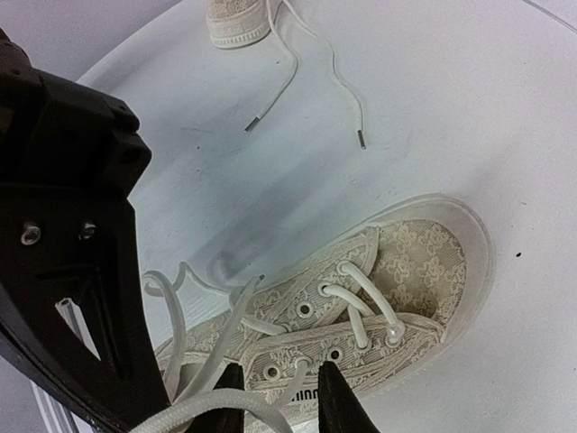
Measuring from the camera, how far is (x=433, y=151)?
0.230 meters

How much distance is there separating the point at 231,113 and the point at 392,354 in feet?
0.850

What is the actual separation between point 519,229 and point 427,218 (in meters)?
0.102

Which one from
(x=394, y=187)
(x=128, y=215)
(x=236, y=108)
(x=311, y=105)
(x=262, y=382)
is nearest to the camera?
(x=128, y=215)

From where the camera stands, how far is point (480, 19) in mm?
279

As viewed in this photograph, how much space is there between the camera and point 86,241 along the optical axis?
8.9 cm

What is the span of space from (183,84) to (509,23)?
0.425m

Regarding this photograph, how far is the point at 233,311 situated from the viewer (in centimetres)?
15.9

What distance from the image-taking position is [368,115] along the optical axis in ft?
0.847

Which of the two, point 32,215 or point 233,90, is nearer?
point 32,215

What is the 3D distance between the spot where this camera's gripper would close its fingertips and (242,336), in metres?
0.060

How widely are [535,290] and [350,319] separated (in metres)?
0.149

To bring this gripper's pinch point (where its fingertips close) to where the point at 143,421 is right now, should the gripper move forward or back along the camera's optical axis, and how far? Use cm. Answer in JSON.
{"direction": "back", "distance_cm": 2.8}

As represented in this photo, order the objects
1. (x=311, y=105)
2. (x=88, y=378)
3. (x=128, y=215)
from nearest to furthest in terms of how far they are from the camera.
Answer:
(x=88, y=378)
(x=128, y=215)
(x=311, y=105)

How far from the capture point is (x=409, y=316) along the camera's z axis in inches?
5.69

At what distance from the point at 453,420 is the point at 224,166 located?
10.66 inches

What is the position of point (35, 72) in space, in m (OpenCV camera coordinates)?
(-0.076, -0.045, 0.067)

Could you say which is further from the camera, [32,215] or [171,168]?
[171,168]

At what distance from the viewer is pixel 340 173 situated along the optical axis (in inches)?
9.53

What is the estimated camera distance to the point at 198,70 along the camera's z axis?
0.347m

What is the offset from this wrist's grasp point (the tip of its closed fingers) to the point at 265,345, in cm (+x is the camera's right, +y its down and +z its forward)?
(-1.0, 1.1, 4.9)

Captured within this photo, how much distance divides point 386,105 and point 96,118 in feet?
0.792

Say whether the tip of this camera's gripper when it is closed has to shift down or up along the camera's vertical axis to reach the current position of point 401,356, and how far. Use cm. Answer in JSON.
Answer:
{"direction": "down", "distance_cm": 2.0}

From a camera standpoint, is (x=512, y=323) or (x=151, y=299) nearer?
(x=512, y=323)

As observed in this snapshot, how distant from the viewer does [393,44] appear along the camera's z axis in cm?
28.8

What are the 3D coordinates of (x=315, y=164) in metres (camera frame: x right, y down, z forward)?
(0.027, -0.043, 0.251)

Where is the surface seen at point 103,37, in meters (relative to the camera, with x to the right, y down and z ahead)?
(-0.335, -0.338, 0.448)
